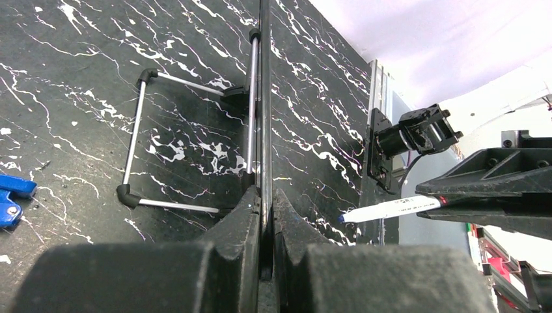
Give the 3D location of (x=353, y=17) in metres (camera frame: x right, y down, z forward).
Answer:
(0.203, -0.350, 0.690)

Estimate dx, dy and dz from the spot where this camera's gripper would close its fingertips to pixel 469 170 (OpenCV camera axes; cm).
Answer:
(15.3, -0.9, 6.1)

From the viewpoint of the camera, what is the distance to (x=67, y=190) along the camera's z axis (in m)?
0.242

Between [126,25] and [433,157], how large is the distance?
0.813 metres

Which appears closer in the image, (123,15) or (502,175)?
(502,175)

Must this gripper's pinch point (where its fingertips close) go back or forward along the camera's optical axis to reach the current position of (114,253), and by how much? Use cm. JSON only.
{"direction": "back", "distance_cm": 11.7}

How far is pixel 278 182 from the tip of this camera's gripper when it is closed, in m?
0.251

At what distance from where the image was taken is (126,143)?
0.943 ft

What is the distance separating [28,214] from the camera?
22.1cm

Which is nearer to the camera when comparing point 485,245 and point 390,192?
point 390,192

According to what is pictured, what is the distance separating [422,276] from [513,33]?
865mm

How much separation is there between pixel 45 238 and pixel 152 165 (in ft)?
0.355

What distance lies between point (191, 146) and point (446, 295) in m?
0.325

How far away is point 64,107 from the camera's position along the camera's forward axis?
0.263 meters

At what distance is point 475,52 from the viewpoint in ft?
2.263

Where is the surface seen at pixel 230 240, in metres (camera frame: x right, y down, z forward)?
(-0.011, 0.022, 0.077)

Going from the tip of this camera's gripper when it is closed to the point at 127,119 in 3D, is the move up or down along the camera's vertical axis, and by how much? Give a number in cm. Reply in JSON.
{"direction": "up", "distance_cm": 6.0}

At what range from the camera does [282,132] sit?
17.37 inches

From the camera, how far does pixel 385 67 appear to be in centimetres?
78.2

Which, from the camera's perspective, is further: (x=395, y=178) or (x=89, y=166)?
(x=395, y=178)

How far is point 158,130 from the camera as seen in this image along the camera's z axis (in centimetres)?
31.3

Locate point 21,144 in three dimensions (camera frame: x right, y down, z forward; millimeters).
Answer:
(-210, -12, 233)

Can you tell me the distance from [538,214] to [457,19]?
650 millimetres

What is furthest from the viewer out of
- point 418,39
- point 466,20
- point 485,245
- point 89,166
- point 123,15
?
point 485,245

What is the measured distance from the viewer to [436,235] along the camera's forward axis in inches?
25.68

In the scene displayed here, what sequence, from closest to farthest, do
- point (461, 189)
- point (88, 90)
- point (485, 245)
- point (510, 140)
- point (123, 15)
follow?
1. point (461, 189)
2. point (510, 140)
3. point (88, 90)
4. point (123, 15)
5. point (485, 245)

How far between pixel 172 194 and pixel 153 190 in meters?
0.021
